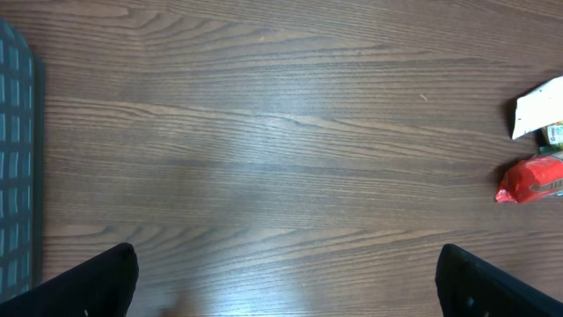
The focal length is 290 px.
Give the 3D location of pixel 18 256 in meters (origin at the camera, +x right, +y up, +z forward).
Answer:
(-0.276, -0.102, 0.297)

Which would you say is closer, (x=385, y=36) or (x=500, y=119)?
(x=385, y=36)

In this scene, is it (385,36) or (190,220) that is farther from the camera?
(385,36)

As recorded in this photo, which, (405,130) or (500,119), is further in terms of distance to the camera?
(500,119)

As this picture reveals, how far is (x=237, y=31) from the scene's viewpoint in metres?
0.393

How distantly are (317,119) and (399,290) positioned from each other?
0.295 metres

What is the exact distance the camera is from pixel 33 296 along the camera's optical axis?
0.062 metres

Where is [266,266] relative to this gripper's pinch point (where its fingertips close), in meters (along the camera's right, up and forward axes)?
(-0.021, -0.118, 0.310)

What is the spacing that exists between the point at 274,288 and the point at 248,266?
5.0 centimetres

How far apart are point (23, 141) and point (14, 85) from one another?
2.25 inches

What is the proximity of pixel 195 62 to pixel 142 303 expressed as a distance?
0.328 meters

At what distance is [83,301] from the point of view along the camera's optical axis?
7.2cm

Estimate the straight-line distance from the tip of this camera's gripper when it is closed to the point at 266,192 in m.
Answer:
0.310

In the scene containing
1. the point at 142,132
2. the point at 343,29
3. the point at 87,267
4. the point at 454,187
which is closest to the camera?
the point at 87,267

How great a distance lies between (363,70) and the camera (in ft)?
1.402

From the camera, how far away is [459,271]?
78 mm

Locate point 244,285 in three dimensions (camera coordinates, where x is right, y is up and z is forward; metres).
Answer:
(-0.054, -0.177, 0.400)

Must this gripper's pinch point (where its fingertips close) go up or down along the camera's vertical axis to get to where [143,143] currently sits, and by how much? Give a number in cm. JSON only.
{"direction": "up", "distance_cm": 5.4}

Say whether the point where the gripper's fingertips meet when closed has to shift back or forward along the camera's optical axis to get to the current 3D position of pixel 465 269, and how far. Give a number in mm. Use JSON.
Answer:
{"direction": "back", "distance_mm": 22}

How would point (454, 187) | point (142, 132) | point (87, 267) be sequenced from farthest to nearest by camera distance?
point (454, 187) → point (142, 132) → point (87, 267)

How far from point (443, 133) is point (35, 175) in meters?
0.569

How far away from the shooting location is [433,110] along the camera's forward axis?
0.449 meters

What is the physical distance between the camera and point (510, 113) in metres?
0.475

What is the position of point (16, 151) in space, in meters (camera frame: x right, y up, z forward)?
(-0.268, 0.008, 0.284)

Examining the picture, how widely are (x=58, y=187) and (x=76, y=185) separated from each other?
0.020 m

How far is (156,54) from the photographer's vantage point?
375mm

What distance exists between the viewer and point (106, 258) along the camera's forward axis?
0.268ft
